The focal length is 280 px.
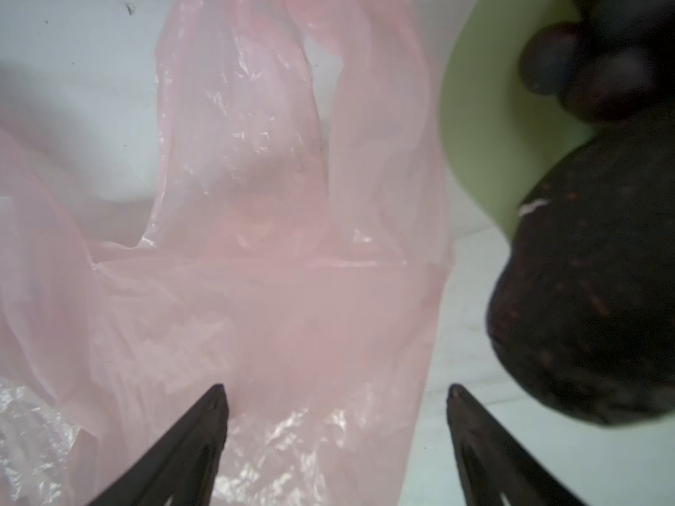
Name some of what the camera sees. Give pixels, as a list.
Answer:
- dish [479,131]

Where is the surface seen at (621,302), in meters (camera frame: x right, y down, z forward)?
(0.054, 0.009, 0.055)

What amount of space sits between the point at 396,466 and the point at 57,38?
1.177 feet

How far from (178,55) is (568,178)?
171 mm

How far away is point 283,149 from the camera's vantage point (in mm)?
151

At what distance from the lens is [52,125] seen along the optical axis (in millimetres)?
164

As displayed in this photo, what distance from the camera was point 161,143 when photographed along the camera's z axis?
159 mm

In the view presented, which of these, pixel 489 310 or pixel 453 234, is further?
pixel 453 234

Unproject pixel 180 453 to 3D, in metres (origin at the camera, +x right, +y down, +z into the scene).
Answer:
(-0.038, 0.045, 0.070)

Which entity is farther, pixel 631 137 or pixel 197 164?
pixel 197 164

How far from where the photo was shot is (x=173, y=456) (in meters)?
0.07

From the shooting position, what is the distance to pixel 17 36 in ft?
0.47

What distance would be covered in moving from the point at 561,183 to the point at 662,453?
265 mm

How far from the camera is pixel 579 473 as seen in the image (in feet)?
0.75

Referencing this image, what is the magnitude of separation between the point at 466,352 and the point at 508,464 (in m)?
0.14

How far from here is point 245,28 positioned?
5.07 inches

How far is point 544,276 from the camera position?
0.219 feet

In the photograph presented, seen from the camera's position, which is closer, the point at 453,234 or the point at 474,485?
the point at 474,485
